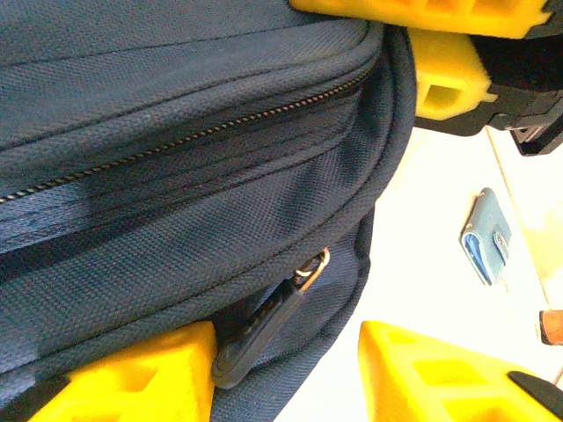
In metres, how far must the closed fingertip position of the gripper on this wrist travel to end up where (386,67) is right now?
0.081

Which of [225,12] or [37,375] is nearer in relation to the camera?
[37,375]

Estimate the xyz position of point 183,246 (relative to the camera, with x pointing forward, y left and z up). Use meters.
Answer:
(0.076, 0.022, -0.008)

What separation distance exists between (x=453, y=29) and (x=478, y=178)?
430mm

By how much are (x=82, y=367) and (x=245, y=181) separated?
0.051m

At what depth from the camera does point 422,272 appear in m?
0.325

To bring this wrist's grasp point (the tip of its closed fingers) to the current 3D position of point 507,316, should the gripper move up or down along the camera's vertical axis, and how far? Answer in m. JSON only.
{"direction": "down", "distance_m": 0.091}

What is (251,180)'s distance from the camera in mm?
84

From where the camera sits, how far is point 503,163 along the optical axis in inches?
23.33

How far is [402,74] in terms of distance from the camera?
0.315 ft

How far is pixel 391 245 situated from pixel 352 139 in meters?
0.231

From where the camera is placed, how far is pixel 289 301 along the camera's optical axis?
8.5 centimetres

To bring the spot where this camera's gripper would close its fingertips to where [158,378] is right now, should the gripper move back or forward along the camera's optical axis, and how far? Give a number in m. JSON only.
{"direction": "back", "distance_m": 0.030}

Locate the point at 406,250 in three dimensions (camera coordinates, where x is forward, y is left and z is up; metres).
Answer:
(0.319, -0.115, -0.037)

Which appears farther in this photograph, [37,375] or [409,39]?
[409,39]

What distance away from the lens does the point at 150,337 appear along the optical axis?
73 millimetres

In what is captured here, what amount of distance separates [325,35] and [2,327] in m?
0.092

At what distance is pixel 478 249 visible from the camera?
380mm

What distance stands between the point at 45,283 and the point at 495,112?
13.1 centimetres

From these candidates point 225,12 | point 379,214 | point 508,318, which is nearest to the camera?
point 225,12

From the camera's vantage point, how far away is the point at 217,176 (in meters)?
0.081

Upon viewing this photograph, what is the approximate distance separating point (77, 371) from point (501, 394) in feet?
0.252

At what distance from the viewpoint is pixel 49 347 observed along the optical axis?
65 mm

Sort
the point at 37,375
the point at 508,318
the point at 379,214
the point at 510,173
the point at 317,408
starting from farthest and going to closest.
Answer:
the point at 510,173
the point at 508,318
the point at 379,214
the point at 317,408
the point at 37,375

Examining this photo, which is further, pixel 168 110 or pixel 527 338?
pixel 527 338

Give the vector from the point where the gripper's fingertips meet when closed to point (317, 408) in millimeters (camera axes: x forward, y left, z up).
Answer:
(125, -21, -91)

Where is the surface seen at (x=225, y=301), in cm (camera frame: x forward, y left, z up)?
(7.6, 1.2, -2.0)
